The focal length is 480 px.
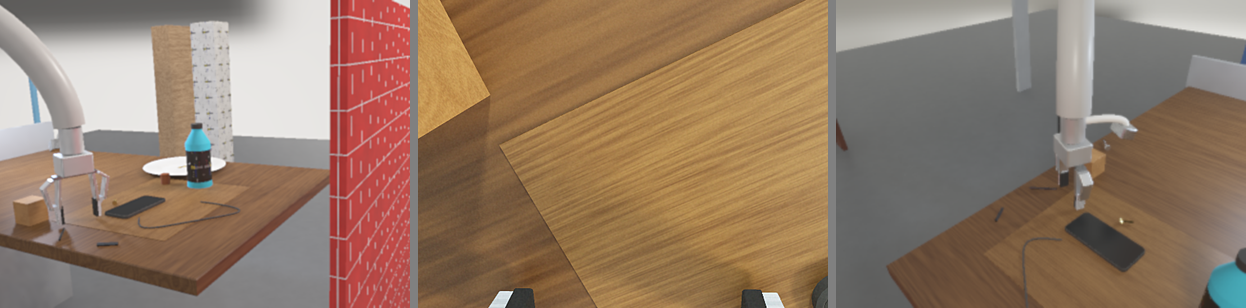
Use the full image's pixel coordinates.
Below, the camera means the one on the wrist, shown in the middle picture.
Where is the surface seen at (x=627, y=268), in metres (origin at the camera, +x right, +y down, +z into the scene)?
(0.002, 0.038, 0.159)

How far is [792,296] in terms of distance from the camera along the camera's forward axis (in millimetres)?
157

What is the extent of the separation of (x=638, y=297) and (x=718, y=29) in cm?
9.1

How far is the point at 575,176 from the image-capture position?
0.491 feet

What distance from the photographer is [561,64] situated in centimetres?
14.0

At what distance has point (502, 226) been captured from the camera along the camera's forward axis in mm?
159

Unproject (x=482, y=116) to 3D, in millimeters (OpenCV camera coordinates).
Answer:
(-42, -11, 147)

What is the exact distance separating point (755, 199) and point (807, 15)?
56mm

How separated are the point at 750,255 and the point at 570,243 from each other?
0.192 feet

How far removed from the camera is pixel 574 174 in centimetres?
15.0

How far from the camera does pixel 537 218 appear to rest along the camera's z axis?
0.515 feet

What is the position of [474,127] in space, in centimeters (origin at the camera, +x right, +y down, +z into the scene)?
(-4.5, -0.8, 14.9)

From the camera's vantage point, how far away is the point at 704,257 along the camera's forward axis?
15.5 cm

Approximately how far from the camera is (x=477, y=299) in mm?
169

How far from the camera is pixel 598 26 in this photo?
0.14 metres

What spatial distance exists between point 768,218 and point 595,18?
0.263ft
